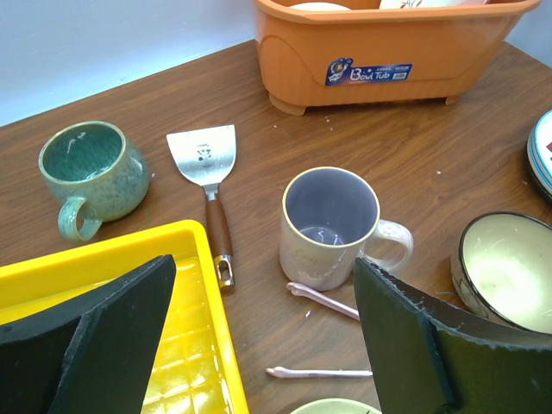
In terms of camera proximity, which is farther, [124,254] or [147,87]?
[147,87]

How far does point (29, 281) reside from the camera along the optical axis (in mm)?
326

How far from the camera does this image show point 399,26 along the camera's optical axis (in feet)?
1.306

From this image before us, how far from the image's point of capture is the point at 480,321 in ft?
0.269

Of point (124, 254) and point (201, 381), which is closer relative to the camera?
point (201, 381)

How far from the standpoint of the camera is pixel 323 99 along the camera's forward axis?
0.491m

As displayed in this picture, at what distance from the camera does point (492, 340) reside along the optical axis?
6.3 cm

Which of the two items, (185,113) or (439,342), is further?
(185,113)

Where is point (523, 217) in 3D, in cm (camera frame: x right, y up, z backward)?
(26.0, -0.9, -35.7)

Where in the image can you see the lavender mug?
(328, 228)

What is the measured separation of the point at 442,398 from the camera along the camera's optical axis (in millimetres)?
70

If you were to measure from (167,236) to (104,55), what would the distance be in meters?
0.378

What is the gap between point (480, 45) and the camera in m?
0.442

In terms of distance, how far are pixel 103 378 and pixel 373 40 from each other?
44.1cm

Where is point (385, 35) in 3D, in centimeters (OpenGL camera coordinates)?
(12.7, 21.3, -40.8)

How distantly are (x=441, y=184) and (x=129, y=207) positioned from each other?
1.328ft

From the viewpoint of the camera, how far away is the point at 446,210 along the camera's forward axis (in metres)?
0.435

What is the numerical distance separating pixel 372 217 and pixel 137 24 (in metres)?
0.492
